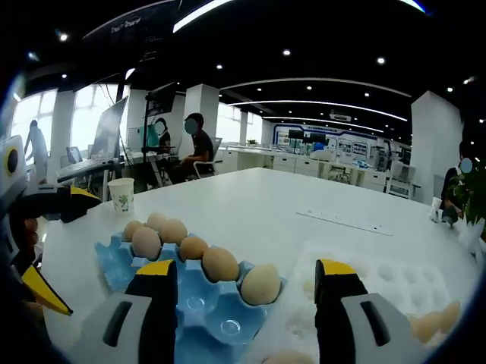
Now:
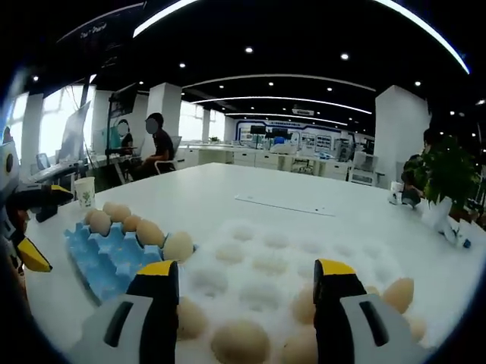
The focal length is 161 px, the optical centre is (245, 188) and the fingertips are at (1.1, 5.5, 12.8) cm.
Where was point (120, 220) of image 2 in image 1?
[174, 241]
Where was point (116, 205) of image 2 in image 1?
[165, 221]
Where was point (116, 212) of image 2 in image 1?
[167, 229]
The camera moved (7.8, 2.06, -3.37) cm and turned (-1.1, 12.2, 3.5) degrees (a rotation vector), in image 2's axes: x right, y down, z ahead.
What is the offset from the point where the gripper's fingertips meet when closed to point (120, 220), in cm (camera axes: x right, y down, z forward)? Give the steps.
In image 1: (174, 241)
Lens distortion: too large to triangulate
Estimated depth: about 20.6 cm
Right of the camera: about -21.1 cm
Down from the camera: about 5.4 cm
Offset = (right, down, depth) - fingertips = (-21.1, 5.4, 20.6) - (1.1, 5.5, 12.8) = (-22.2, -0.1, 7.8) cm
Between the fingers? no
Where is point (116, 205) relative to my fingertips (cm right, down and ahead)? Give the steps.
In image 1: (165, 221)
Lens distortion: too large to triangulate
Estimated depth: about 21.8 cm
Right of the camera: about -23.2 cm
Down from the camera: about 3.2 cm
Offset = (right, down, depth) - fingertips = (-23.2, 3.2, 21.8) - (1.1, 5.5, 12.8) = (-24.3, -2.3, 9.0) cm
Between the fingers? no
